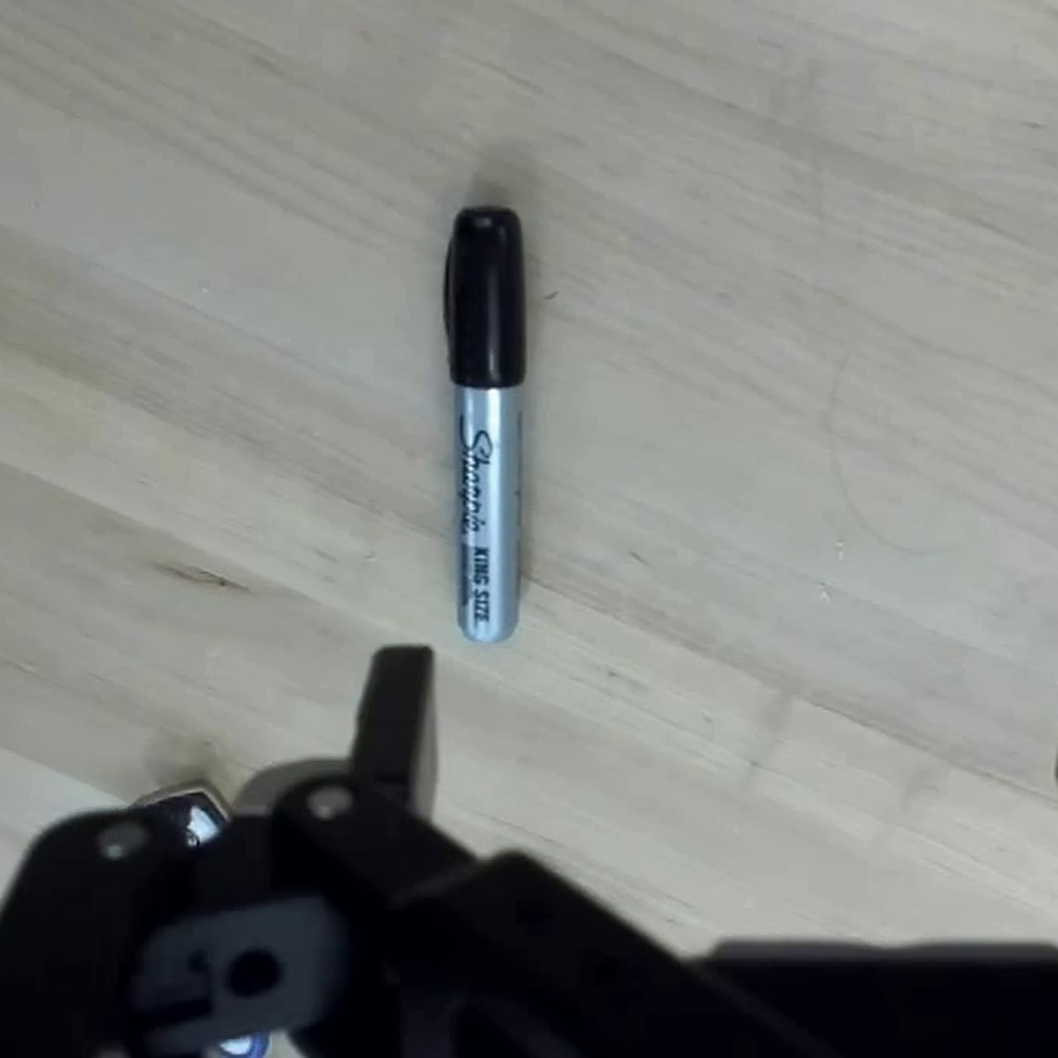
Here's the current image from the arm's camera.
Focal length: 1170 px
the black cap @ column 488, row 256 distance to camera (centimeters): 33.4
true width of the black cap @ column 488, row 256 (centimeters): 2.3
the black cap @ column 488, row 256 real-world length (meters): 0.051
